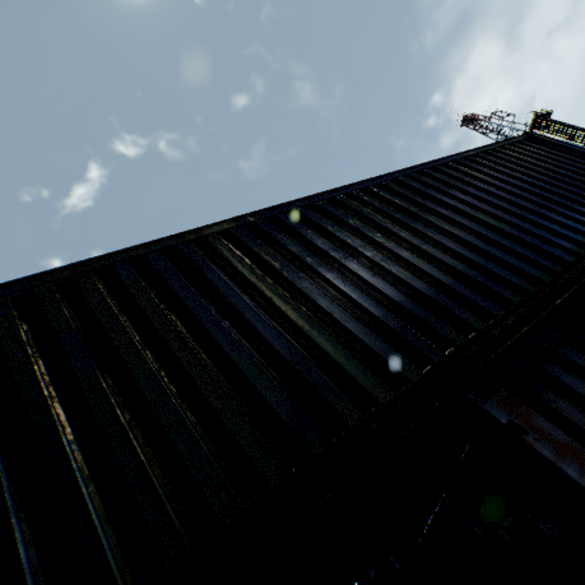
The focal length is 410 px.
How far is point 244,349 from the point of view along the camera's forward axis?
3094mm

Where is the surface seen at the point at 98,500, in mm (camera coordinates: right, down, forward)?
(-999, 1079, 2293)

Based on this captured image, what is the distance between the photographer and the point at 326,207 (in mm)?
4928

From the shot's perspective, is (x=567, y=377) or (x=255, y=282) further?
(x=255, y=282)

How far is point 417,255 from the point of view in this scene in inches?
165

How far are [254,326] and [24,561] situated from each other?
71.1 inches

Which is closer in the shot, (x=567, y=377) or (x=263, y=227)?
(x=567, y=377)

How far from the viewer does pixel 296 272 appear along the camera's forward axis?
152 inches

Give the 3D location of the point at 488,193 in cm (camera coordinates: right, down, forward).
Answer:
(279, -142, 549)

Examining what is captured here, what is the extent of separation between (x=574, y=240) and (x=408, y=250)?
2131 millimetres

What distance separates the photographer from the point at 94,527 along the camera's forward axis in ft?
7.13

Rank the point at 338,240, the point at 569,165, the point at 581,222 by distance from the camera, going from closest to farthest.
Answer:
the point at 338,240, the point at 581,222, the point at 569,165

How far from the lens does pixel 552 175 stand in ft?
20.0

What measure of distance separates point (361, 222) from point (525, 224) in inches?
81.8

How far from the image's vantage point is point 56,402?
2768 millimetres

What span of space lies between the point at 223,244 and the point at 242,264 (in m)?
0.41

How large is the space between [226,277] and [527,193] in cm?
454

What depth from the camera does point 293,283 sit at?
3730mm

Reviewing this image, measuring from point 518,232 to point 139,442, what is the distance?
14.5ft

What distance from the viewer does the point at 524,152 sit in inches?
271

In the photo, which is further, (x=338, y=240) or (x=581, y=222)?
(x=581, y=222)

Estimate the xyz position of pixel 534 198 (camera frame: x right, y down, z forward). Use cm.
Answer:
(341, -133, 537)

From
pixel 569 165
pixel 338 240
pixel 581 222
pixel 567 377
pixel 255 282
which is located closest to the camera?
pixel 567 377
